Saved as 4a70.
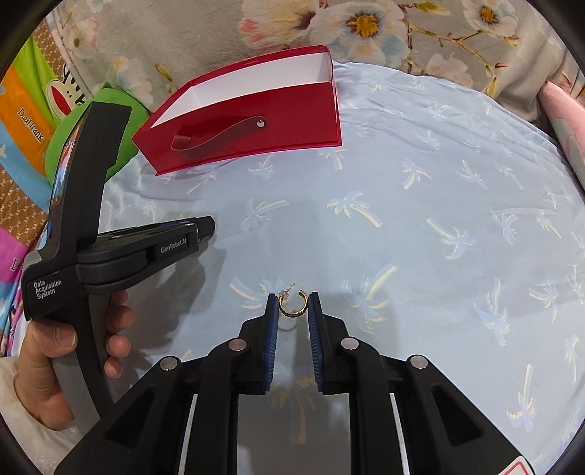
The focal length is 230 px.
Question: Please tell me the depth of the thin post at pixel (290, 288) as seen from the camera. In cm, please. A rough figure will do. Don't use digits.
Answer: seventeen centimetres

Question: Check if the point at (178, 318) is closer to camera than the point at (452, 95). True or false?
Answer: true

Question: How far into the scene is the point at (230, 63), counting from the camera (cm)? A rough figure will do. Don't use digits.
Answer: thirty-nine centimetres

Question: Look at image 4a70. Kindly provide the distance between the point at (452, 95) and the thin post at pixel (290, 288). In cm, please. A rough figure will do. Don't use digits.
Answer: forty-seven centimetres

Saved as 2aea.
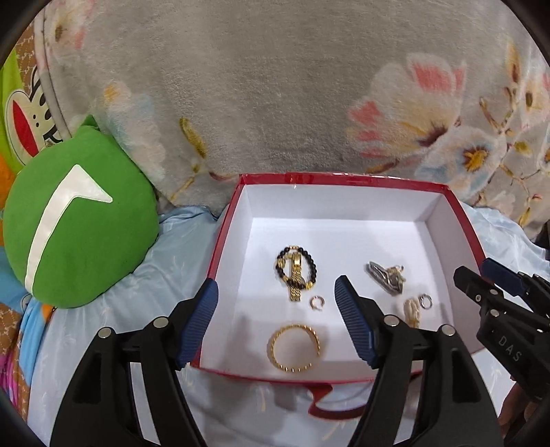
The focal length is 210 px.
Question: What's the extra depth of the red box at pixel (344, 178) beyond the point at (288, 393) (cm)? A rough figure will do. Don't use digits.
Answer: ten centimetres

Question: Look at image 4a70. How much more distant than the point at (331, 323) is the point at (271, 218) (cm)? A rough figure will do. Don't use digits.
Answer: thirteen centimetres

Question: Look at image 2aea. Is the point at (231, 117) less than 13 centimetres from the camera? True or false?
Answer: false

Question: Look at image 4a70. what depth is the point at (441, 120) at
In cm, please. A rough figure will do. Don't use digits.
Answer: twenty-eight centimetres

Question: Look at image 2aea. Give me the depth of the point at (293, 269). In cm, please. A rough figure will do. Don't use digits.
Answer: twenty-seven centimetres

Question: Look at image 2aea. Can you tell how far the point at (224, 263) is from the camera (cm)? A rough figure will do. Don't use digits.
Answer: twenty-two centimetres

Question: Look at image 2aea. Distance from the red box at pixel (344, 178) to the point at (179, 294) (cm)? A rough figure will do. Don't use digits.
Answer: twenty-seven centimetres

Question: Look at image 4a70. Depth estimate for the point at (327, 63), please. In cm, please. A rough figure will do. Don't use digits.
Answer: thirty-five centimetres

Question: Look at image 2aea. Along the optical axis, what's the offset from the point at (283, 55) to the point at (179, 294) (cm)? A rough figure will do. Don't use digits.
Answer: seven centimetres

